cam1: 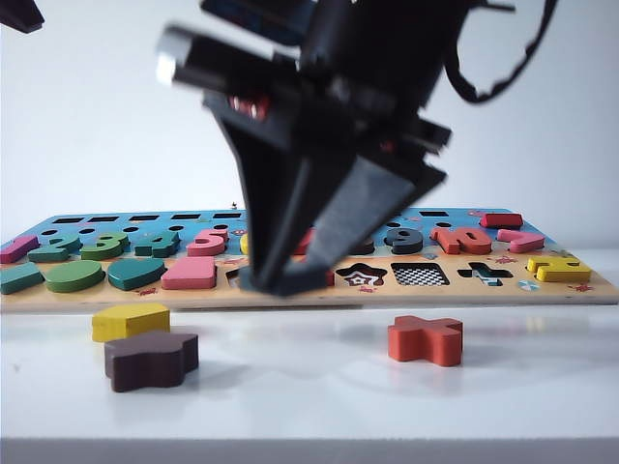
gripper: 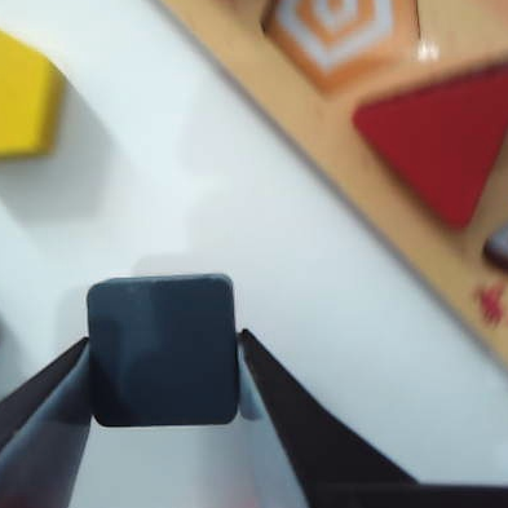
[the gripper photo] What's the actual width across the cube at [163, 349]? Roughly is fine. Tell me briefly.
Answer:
Roughly 0.03m.
